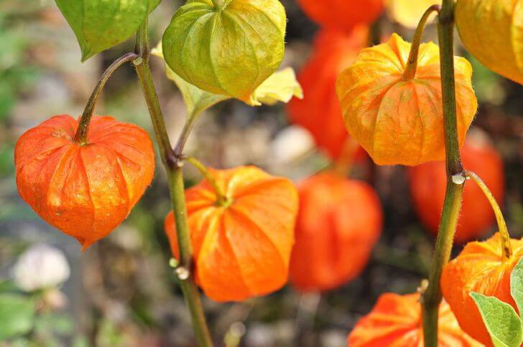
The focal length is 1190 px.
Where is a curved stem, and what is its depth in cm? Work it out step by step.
Location: (96, 95)
Edges: (75, 141), (129, 52)
Span in pixels = sqrt((129 - 75)**2 + (141 - 52)**2) = 104 px
Real span ~ 3.6 cm
Distance = focal length * real span / span in pixels = 1190 * 3.6 / 104 = 41.2 cm
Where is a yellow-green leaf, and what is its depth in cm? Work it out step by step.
Location: (278, 88)
Edges: (251, 100), (297, 80)
Span in pixels = sqrt((297 - 251)**2 + (100 - 80)**2) = 50 px
Real span ~ 1.9 cm
Distance = focal length * real span / span in pixels = 1190 * 1.9 / 50 = 45.2 cm
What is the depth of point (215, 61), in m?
0.389
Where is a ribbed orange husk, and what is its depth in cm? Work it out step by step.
Location: (402, 102)
Edges: (336, 85), (470, 122)
Span in pixels = sqrt((470 - 336)**2 + (122 - 85)**2) = 139 px
Real span ~ 4.8 cm
Distance = focal length * real span / span in pixels = 1190 * 4.8 / 139 = 41.1 cm
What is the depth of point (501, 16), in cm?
35.9
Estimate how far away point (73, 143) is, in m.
0.418
